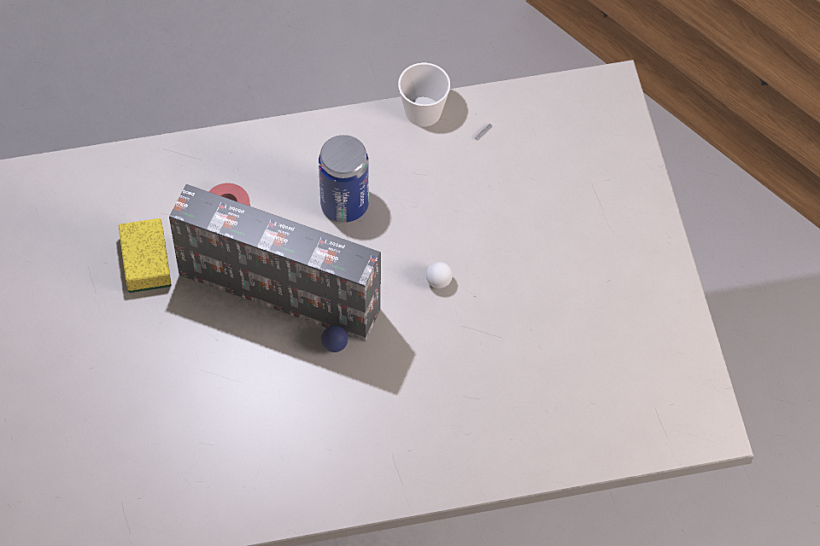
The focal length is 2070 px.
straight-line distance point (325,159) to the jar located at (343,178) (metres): 0.04
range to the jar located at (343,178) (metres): 3.06
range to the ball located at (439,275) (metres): 3.08
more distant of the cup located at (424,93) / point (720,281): point (720,281)
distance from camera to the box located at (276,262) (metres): 2.96
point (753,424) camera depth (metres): 3.99
